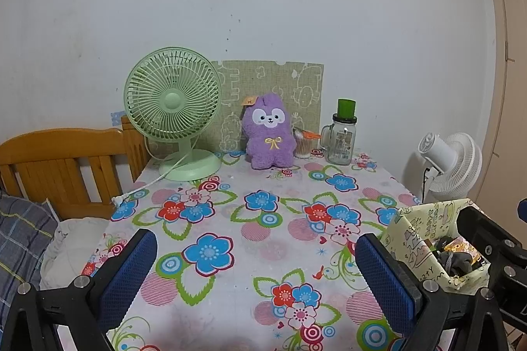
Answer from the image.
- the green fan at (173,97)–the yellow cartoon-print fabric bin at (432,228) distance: 546 millimeters
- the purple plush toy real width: 121 millimeters
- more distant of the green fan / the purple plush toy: the purple plush toy
